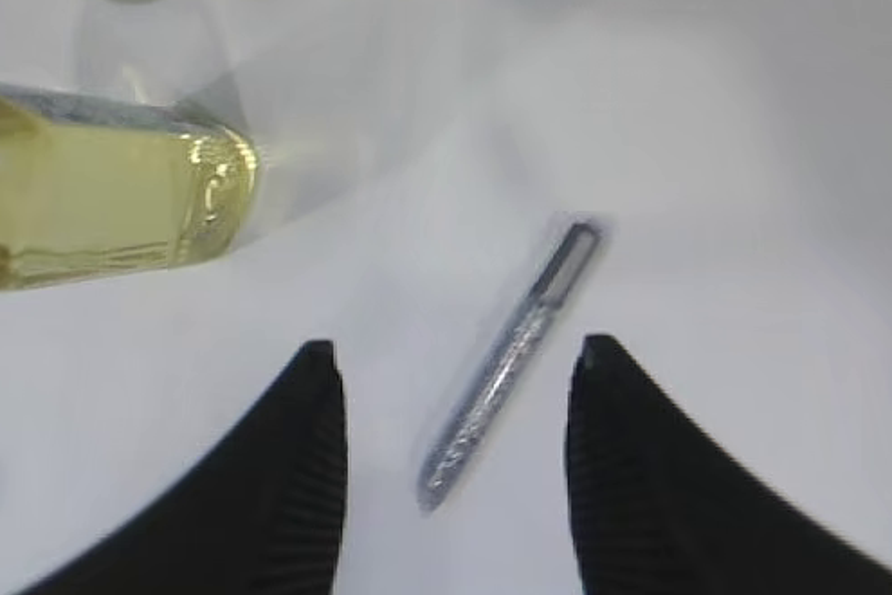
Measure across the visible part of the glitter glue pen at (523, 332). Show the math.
Actual span ≈ 12.9 cm
Opposite edges: (420, 503), (590, 223)
Span in pixels = √((590 − 420)² + (503 − 223)²) = 328 px
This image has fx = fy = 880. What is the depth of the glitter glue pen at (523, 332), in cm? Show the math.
Distance from the camera = focal length × actual span ÷ span in pixels = 880 × 12.9 ÷ 328 = 34.6 cm
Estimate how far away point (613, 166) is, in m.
0.338
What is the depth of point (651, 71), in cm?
33.5
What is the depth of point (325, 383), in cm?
10.2
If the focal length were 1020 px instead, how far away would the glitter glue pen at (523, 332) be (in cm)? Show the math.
Distance from the camera = focal length × actual span ÷ span in pixels = 1020 × 12.9 ÷ 328 = 40.1 cm
